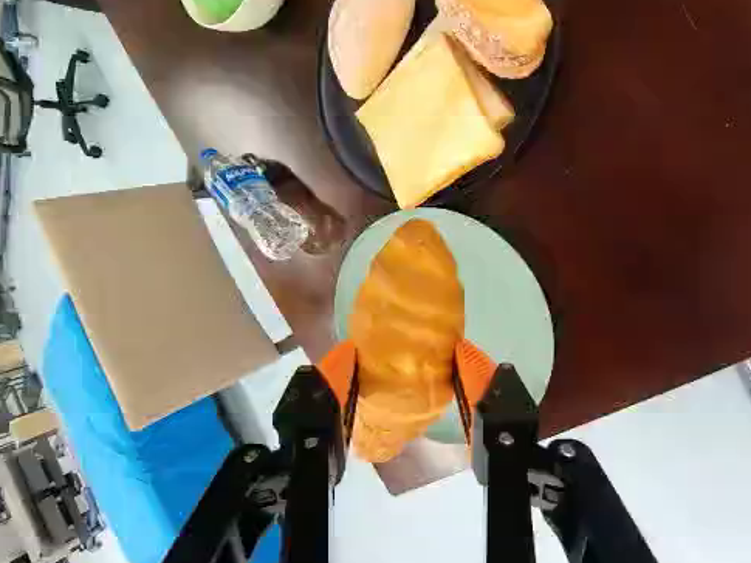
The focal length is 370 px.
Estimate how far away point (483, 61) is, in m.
0.297
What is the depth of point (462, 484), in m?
1.317
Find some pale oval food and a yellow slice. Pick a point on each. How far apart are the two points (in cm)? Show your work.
Pale oval food: pixel (370, 16), depth: about 32.7 cm
Yellow slice: pixel (423, 118), depth: about 33.1 cm
Gap across the image: about 10.1 cm
Depth gap = 33.1 - 32.7 = 0.4 cm
Total distance = sqrt(gap across the image^2 + depth gap^2) = sqrt(10.1^2 + 0.4^2) = 10.1 cm
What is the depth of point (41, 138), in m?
2.959
